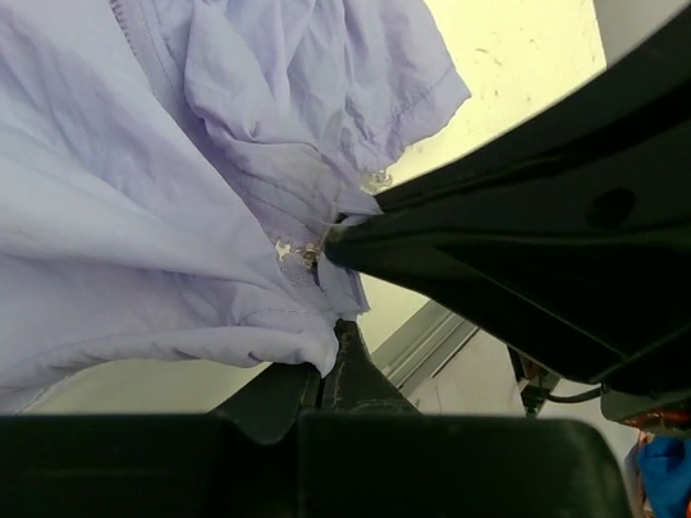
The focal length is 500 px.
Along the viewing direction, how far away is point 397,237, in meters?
0.123m
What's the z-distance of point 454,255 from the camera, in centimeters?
12.2cm
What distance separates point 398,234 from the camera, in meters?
0.122m
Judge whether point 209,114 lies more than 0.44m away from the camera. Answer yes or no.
no
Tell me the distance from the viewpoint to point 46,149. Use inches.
5.9in
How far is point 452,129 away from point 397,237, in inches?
11.2in
